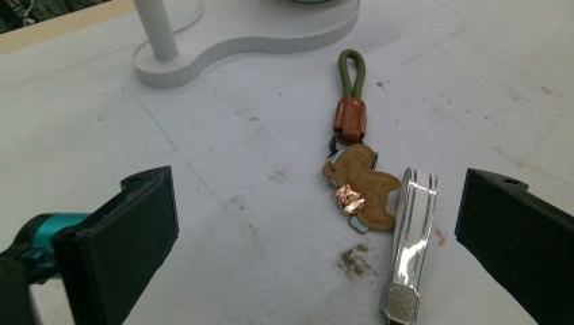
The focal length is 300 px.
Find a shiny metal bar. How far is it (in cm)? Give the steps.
Pixel: (412, 230)
Edge pixels: (393, 245), (426, 250)
Apparent size = √((426 - 393)² + (250 - 245)²) = 33 px
True size ≈ 1.7 cm
Distance = focal length · true size / apparent size = 300 · 1.7 / 33 = 15.5 cm
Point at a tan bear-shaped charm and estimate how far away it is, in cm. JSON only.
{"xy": [362, 183], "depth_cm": 18.7}
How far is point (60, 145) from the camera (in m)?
0.212
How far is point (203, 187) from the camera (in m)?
0.194
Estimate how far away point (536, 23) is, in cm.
31.6
